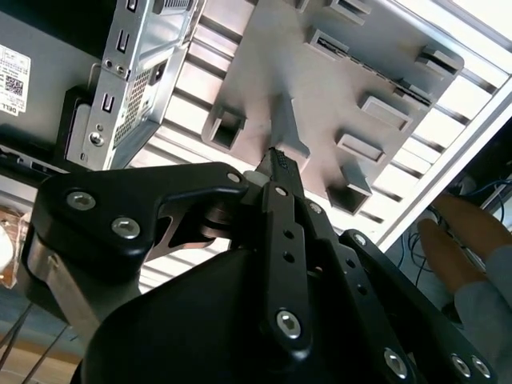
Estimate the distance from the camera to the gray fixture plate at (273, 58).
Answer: about 328 millimeters
